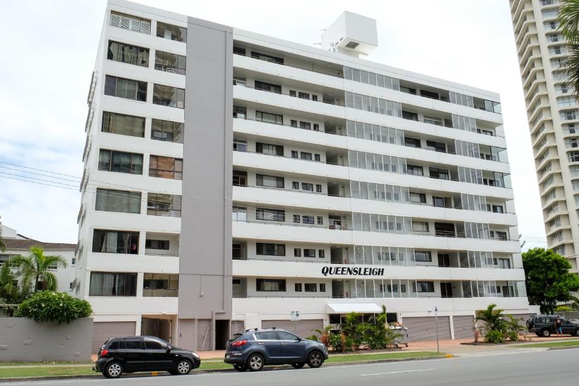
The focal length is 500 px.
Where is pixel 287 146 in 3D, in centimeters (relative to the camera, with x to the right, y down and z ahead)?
(-14, -410, 4442)

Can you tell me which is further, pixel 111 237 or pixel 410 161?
pixel 410 161

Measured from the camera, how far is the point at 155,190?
36530 millimetres

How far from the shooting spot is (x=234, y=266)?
3764 centimetres

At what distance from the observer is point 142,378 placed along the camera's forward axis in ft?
60.7

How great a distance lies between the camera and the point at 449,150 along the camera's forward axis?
53370mm

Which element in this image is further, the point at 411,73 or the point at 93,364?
the point at 411,73

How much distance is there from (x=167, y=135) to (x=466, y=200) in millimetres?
30208

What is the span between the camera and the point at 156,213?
3635cm

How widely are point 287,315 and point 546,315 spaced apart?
72.1 ft

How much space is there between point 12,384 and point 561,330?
4036 centimetres

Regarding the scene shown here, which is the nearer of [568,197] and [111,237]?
[111,237]

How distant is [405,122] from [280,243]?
715 inches

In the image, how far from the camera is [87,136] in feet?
146

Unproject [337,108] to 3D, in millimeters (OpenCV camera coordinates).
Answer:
(4422, -7792, 46169)

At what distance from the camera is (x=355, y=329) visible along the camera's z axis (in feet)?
105

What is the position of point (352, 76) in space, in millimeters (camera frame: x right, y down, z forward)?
(6019, -11063, 47983)

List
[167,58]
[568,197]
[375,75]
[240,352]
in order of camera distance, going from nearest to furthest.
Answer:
[240,352] < [167,58] < [375,75] < [568,197]

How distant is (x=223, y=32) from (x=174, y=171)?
13.2 m

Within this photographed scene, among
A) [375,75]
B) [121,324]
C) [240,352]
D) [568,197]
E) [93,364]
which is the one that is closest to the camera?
[240,352]

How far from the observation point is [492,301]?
48.4 metres

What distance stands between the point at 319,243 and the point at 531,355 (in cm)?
2052

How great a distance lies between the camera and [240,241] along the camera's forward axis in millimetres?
40200
